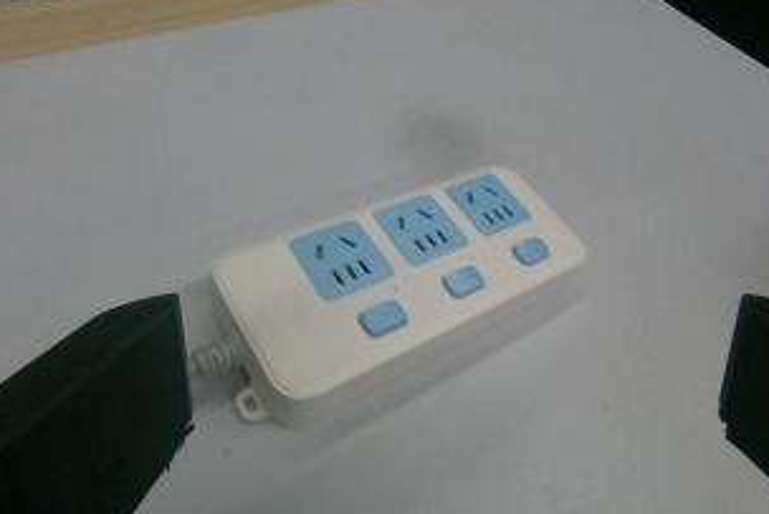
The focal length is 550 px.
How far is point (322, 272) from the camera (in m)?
0.223
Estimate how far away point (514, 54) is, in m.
0.420
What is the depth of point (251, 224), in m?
0.267
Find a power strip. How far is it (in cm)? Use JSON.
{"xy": [350, 294], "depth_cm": 22.0}
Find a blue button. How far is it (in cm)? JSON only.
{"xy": [383, 320], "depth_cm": 21.5}
